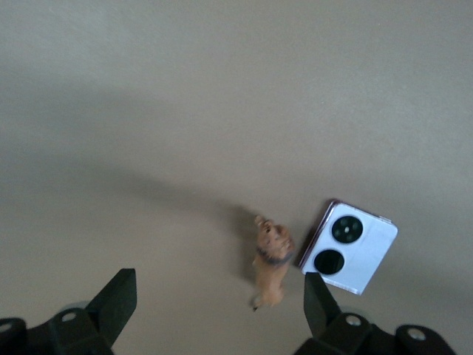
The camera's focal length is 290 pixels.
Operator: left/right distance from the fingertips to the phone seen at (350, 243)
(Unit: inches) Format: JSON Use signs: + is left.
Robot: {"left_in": -4.9}
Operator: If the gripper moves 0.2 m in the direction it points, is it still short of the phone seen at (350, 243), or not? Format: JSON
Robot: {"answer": false}
